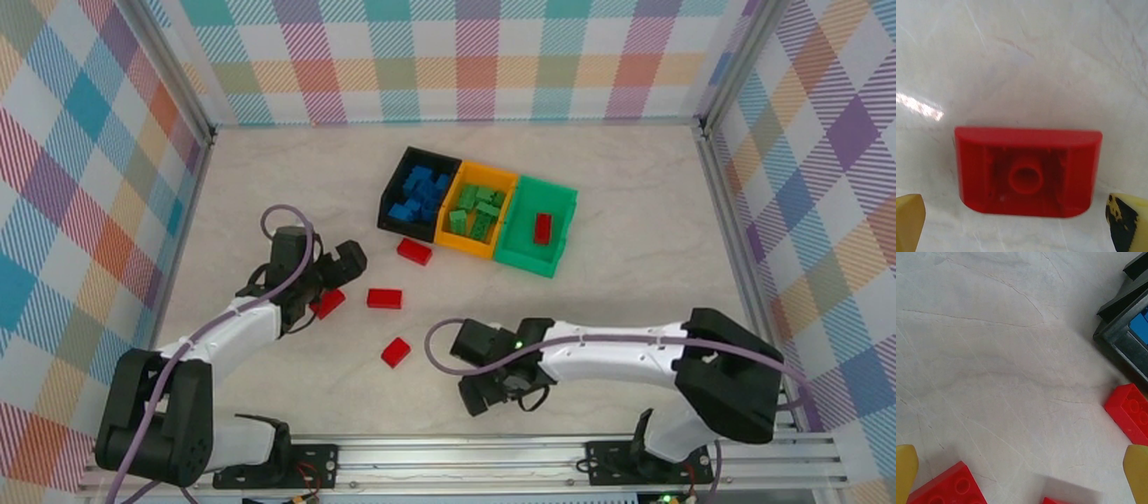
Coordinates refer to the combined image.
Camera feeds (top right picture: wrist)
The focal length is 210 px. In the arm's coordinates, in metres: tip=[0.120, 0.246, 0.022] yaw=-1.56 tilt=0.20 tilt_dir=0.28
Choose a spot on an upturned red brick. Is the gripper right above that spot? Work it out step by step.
Upturned red brick: at (1026, 170)
Where the gripper would land: (1014, 204)
Gap right in the picture ≈ 0.005 m
Gap up in the picture ≈ 0.020 m
Picture right, in the arm's axes = (cos(yaw), sin(yaw)) = (cos(-1.56), sin(-1.56)) = (0.011, -1.000)
Picture up, in the arm's axes = (-sin(yaw), cos(yaw)) = (1.000, 0.011)
Move = gap right × picture right + gap up × picture up = 0.005 × (0.011, -1.000) + 0.020 × (1.000, 0.011) = (0.020, -0.005) m
New position = tip + move = (0.120, 0.246) + (0.020, -0.005) = (0.140, 0.241) m
Length of the move = √(0.020² + (-0.005)²) = 0.021 m
Lined up (within 0.02 m)? 0.021 ≥ 0.02, so no
